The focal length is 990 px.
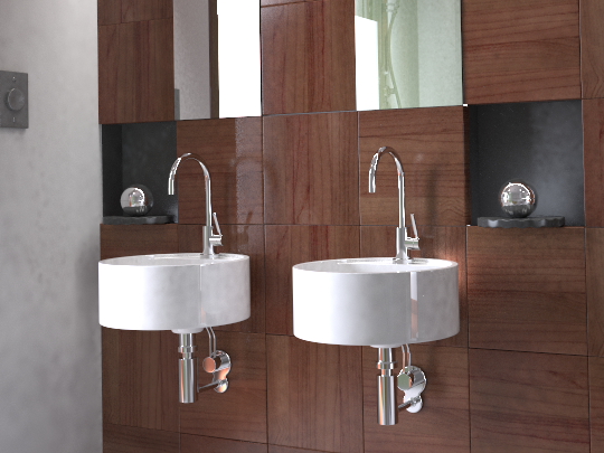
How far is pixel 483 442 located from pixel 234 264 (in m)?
0.81

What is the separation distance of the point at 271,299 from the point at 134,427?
668 millimetres

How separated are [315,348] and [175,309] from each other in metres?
0.45

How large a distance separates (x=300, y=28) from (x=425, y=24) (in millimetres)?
396

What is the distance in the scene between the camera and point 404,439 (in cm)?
272

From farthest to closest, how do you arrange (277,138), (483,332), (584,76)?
(277,138), (483,332), (584,76)

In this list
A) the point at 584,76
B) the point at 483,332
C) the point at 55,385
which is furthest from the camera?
the point at 55,385

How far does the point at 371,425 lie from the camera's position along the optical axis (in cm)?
277

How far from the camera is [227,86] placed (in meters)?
2.95

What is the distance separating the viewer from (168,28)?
3.06 m

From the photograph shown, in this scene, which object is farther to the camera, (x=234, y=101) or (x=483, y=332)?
(x=234, y=101)

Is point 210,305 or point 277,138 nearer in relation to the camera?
point 210,305

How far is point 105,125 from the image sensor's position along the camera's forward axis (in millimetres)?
3256

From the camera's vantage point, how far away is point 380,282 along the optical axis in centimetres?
229

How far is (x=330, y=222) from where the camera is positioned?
280cm

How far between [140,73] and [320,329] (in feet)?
3.91

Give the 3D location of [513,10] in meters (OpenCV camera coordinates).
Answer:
(0.54, -0.55, 2.48)

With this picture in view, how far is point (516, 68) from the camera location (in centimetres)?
249

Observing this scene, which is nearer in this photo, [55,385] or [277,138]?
[277,138]

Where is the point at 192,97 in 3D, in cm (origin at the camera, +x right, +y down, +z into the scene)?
(-33, -39, 302)

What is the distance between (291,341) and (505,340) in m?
0.65

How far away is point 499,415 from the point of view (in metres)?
2.57

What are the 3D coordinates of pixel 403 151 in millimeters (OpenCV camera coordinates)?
(274, -203, 2669)
